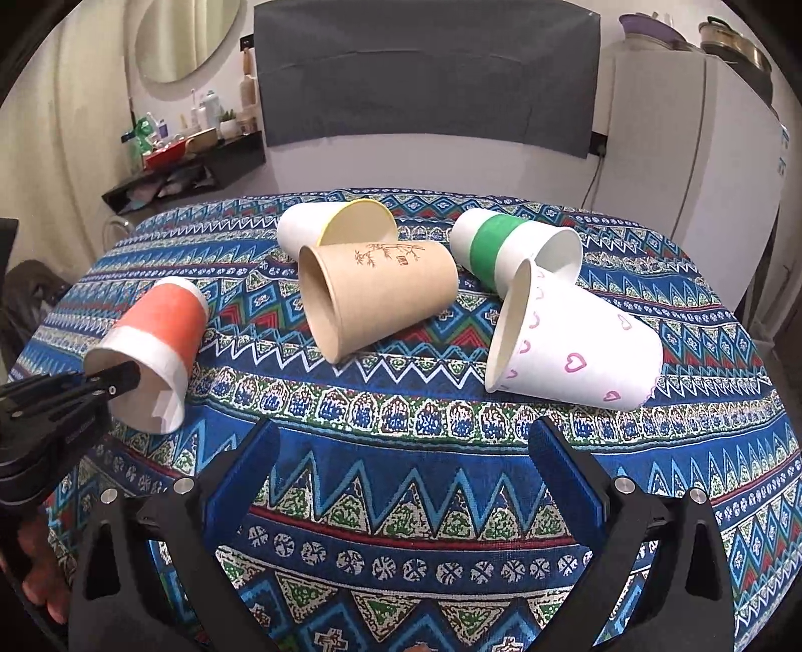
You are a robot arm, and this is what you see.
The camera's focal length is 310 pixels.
If I exchange the positions of the heart-print cup at (x=561, y=342) and the brown cup at (x=363, y=293), which way does the heart-print cup at (x=561, y=342) travel in this photo, right or left?
=> left
If I drag the brown cup at (x=363, y=293) straight away from the heart-print cup at (x=561, y=342), which way does it move in the image, right or left?
=> left
